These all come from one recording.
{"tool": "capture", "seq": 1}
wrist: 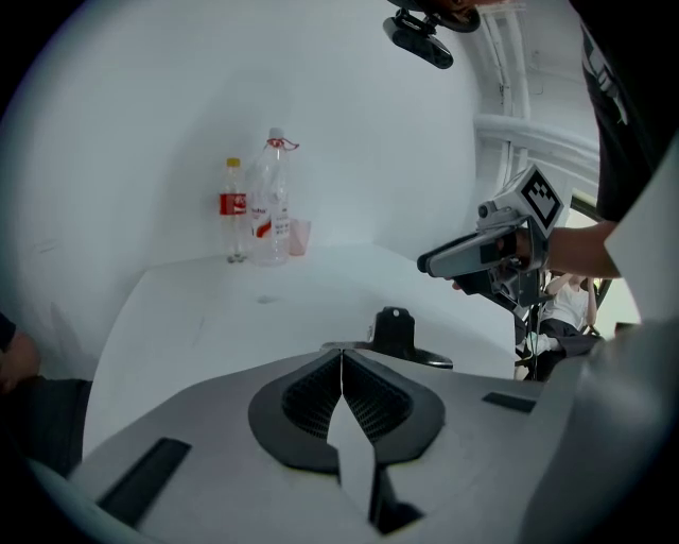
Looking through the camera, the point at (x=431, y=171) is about 79cm away.
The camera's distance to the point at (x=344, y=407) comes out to 14cm.
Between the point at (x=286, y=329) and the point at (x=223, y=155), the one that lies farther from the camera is the point at (x=223, y=155).
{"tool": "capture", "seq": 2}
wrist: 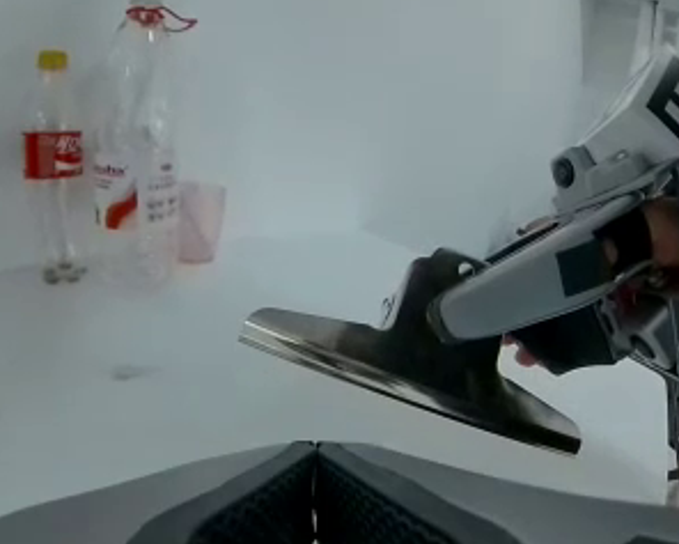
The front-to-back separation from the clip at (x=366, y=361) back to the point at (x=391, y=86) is 46cm.
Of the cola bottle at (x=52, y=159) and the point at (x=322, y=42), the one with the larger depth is the point at (x=322, y=42).
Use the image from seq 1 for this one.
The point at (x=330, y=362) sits 9cm from the camera.
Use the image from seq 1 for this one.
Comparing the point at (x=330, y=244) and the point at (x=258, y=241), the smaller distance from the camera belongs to the point at (x=258, y=241).
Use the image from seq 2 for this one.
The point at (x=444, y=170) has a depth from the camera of 84cm.
